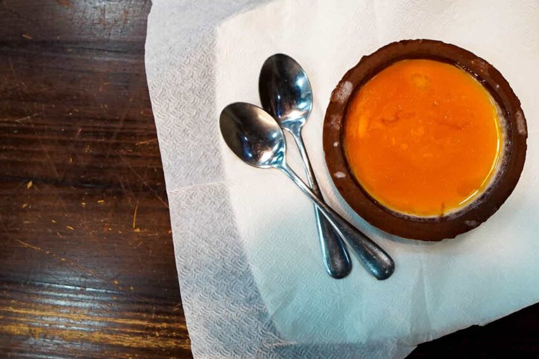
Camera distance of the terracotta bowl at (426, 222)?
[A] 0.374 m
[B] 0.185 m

A

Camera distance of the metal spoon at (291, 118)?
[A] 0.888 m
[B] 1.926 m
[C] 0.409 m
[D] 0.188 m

C

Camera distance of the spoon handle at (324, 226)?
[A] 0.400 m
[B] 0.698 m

A

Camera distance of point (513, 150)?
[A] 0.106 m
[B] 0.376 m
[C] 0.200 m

B

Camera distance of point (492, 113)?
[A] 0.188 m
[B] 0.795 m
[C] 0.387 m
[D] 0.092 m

C

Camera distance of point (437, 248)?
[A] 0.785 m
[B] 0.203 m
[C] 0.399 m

C

